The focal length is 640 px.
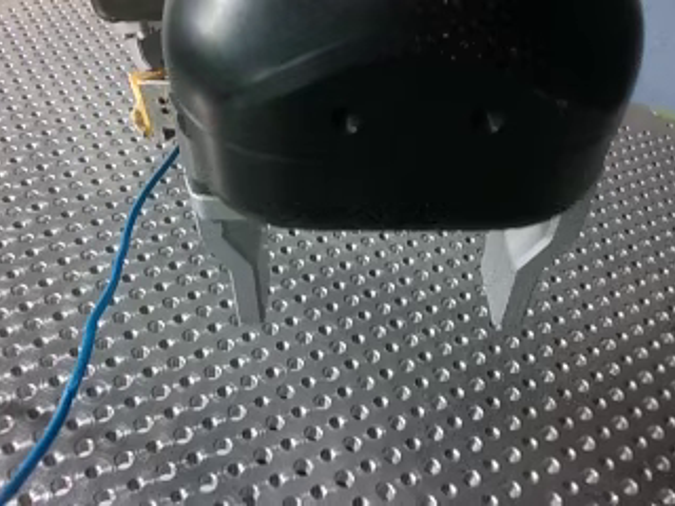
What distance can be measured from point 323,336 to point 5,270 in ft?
0.613

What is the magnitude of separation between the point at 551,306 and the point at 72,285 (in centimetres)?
29.7

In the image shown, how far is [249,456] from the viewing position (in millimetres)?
303

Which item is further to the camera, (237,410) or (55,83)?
(55,83)

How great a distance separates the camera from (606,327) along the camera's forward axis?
414 mm

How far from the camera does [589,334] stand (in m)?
0.406

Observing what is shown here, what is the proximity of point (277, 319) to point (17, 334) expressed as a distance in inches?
5.43

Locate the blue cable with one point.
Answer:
(95,319)

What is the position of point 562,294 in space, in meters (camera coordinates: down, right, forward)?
(0.028, 0.150, 0.432)

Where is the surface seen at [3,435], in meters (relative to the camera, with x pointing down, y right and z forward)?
(0.084, -0.153, 0.292)

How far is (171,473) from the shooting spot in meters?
0.291

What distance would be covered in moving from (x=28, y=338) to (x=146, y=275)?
0.077 meters

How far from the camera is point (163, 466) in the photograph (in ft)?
0.961

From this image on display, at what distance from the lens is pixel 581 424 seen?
1.148 ft

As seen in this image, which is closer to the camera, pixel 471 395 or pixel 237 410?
pixel 237 410

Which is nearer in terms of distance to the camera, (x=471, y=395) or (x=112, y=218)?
(x=471, y=395)

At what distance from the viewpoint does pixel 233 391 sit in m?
0.331

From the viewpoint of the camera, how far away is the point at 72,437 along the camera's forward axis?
29.6cm
